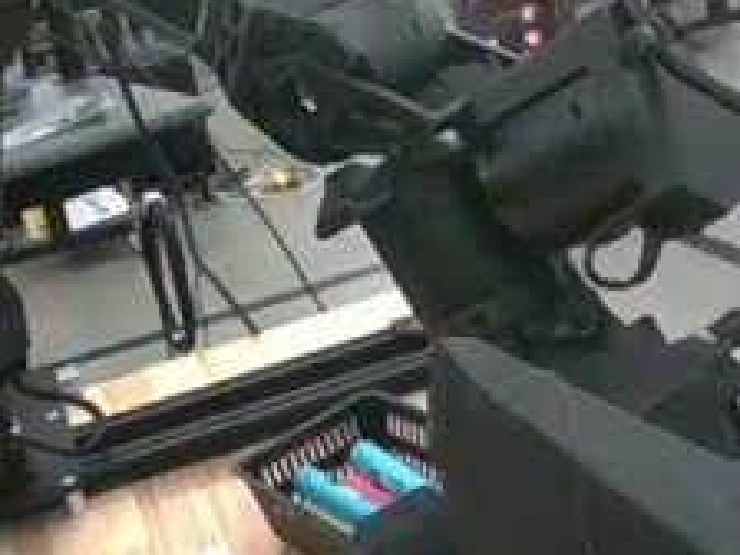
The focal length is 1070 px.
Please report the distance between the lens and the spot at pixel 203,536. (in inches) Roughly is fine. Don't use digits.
twenty-six inches
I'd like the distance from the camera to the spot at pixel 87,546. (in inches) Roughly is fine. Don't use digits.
twenty-seven inches
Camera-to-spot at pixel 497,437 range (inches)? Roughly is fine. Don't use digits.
four inches
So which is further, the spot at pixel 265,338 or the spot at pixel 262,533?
the spot at pixel 265,338
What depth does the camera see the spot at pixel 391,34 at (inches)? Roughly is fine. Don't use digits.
sixteen inches
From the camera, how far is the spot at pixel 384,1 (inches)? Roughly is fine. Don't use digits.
seventeen inches
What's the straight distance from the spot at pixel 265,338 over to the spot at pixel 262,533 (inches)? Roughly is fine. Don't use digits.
eleven inches
